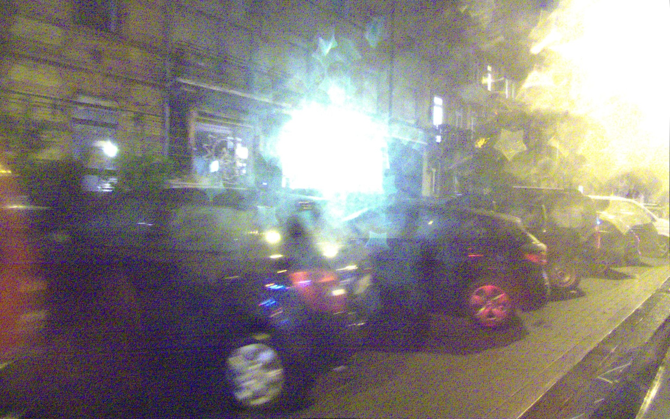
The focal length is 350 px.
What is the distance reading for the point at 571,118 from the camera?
3412 centimetres

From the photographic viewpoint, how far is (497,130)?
59.1 feet

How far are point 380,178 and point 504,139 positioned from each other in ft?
21.3

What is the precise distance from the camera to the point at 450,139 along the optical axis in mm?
20457

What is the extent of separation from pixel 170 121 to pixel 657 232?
14.2 m

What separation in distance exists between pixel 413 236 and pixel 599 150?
158ft

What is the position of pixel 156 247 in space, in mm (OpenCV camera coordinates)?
(-1354, 314, 2704)

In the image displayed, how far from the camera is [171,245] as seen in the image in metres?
2.64

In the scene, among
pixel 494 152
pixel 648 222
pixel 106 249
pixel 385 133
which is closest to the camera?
pixel 106 249

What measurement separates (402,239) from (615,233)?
21.2 feet

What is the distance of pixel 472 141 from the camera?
2221 cm

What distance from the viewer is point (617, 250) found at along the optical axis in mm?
7874

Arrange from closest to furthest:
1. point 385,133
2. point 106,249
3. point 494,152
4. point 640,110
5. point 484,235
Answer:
1. point 106,249
2. point 484,235
3. point 385,133
4. point 494,152
5. point 640,110

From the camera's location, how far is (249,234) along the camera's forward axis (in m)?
2.55

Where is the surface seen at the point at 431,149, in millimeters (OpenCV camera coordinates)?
(5527, -2964, 19053)

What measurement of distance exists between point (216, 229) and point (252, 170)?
1003 centimetres

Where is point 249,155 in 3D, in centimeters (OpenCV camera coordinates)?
(-292, -175, 1252)

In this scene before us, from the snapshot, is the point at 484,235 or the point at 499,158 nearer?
the point at 484,235

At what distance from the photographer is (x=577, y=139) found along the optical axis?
35775mm

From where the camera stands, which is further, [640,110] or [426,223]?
[640,110]

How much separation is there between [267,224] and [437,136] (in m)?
19.1

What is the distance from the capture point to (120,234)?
2918 millimetres
